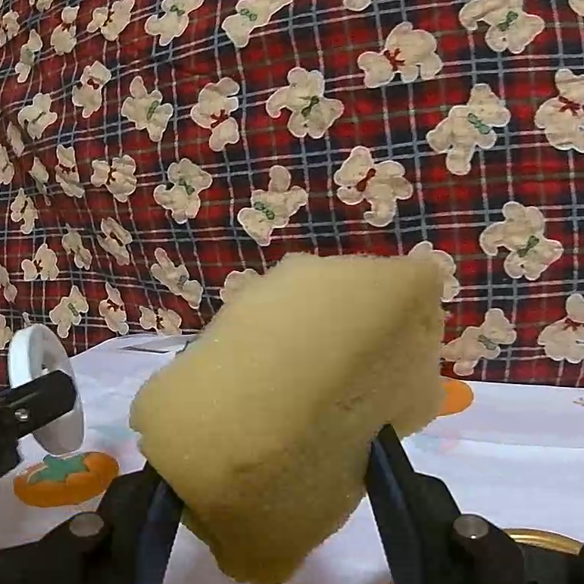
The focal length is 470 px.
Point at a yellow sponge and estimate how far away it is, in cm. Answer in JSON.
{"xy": [259, 424], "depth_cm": 9.0}
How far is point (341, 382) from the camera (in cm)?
9.5
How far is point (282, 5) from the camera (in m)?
0.390
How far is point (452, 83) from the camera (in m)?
0.356
